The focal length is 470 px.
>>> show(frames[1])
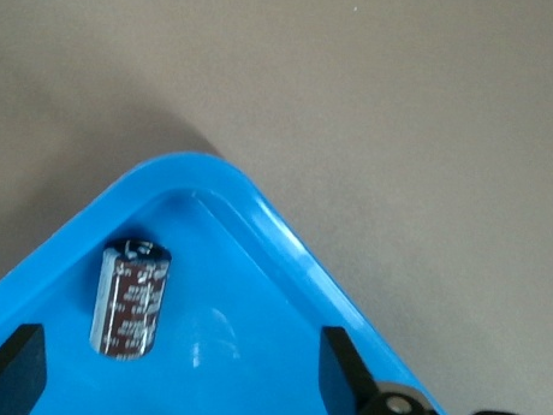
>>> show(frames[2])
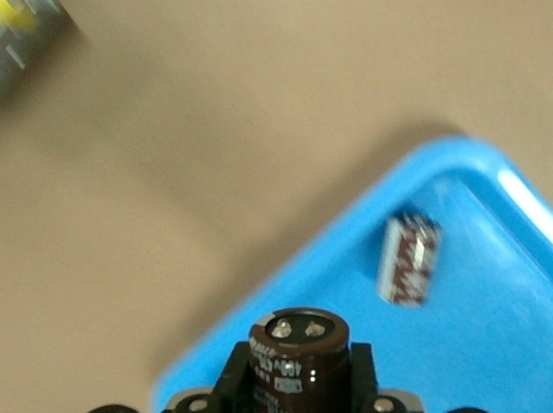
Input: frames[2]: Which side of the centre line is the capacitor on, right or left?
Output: Right.
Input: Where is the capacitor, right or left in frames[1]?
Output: Left.
